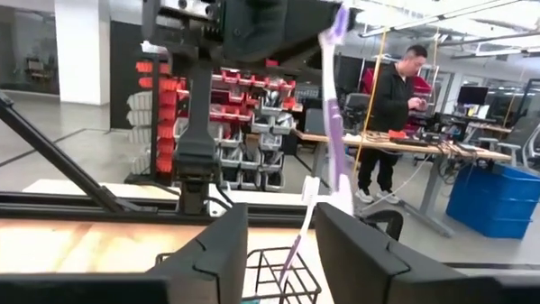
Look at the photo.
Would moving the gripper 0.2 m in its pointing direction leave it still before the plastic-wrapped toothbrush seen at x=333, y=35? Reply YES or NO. NO
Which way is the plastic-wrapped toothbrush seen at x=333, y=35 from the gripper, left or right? right
